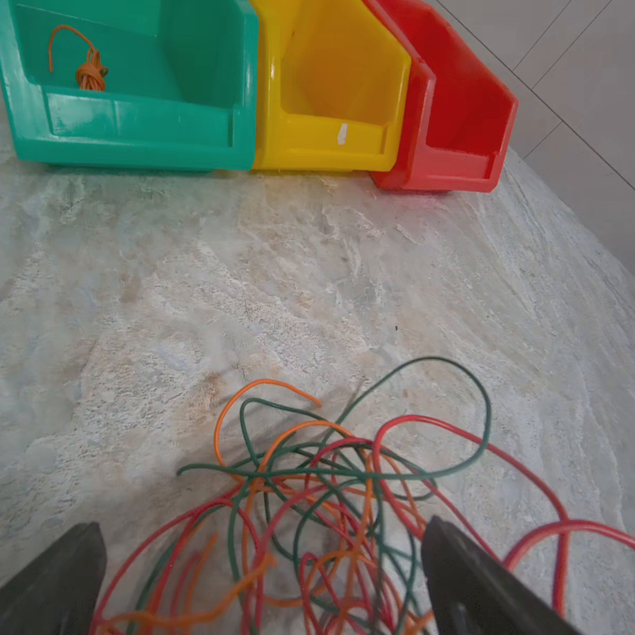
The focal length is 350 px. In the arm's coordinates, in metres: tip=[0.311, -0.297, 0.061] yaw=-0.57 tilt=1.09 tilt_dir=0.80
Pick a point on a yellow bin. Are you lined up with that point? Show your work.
Yellow bin: pixel (334, 64)
Spot straight below the gripper: (217, 549)
Offset right in the image: about 0.059 m
Offset up in the image: about 0.321 m
Image right, in the arm's axes = (cos(yaw), sin(yaw)) = (cos(-0.57), sin(-0.57)) = (0.842, -0.540)
Image up, in the arm's axes = (-sin(yaw), cos(yaw)) = (0.540, 0.842)
Move = offset right * image right + offset up * image up = 0.059 * (0.842, -0.540) + 0.321 * (0.540, 0.842) = (0.223, 0.238) m
Goal = tip + move = (0.311, -0.297) + (0.223, 0.238) = (0.534, -0.059) m
Distance to move = sqrt(0.223^2 + 0.238^2) = 0.326 m
Lined up (within 0.02 m)? 0.326 >= 0.02, so no
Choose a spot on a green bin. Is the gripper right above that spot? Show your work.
Green bin: pixel (171, 117)
Spot straight below the gripper: (217, 549)
Offset right in the image: about -0.050 m
Offset up in the image: about 0.177 m
Image right, in the arm's axes = (cos(yaw), sin(yaw)) = (cos(-0.57), sin(-0.57)) = (0.842, -0.540)
Image up, in the arm's axes = (-sin(yaw), cos(yaw)) = (0.540, 0.842)
Move = offset right * image right + offset up * image up = -0.050 * (0.842, -0.540) + 0.177 * (0.540, 0.842) = (0.053, 0.176) m
Goal = tip + move = (0.311, -0.297) + (0.053, 0.176) = (0.364, -0.121) m
Distance to move = sqrt(0.053^2 + 0.176^2) = 0.184 m
Lined up (within 0.02 m)? 0.184 >= 0.02, so no
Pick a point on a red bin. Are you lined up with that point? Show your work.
Red bin: pixel (461, 107)
Spot straight below the gripper: (217, 549)
Offset right in the image: about 0.186 m
Offset up in the image: about 0.328 m
Image right, in the arm's axes = (cos(yaw), sin(yaw)) = (cos(-0.57), sin(-0.57)) = (0.842, -0.540)
Image up, in the arm's axes = (-sin(yaw), cos(yaw)) = (0.540, 0.842)
Move = offset right * image right + offset up * image up = 0.186 * (0.842, -0.540) + 0.328 * (0.540, 0.842) = (0.334, 0.176) m
Goal = tip + move = (0.311, -0.297) + (0.334, 0.176) = (0.645, -0.121) m
Distance to move = sqrt(0.334^2 + 0.176^2) = 0.378 m
Lined up (within 0.02 m)? 0.378 >= 0.02, so no
